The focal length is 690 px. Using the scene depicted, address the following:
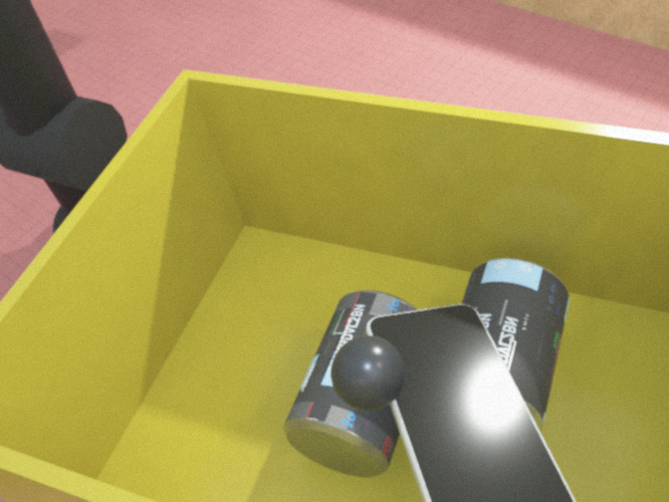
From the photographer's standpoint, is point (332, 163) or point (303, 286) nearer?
point (332, 163)

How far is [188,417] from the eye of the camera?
526mm

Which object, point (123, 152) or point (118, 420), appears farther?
point (118, 420)

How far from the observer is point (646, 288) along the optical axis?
0.51 meters

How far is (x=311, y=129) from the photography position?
508 millimetres

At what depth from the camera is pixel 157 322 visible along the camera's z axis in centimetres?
54.0

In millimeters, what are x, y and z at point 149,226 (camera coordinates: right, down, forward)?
(-134, -18, 506)

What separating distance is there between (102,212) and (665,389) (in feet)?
1.33

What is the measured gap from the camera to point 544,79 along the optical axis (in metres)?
0.71

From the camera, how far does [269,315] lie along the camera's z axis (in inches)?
22.62

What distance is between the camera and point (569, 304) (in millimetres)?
536

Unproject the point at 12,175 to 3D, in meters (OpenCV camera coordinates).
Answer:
(-0.340, -0.079, 0.743)

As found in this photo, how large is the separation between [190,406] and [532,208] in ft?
0.97

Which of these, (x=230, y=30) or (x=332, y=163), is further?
(x=230, y=30)

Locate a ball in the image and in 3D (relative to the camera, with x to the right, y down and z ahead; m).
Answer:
(367,373), at (0.018, 0.066, 0.374)

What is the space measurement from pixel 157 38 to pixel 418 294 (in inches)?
20.40

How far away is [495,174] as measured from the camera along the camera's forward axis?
474mm

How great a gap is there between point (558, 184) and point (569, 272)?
9.4 cm
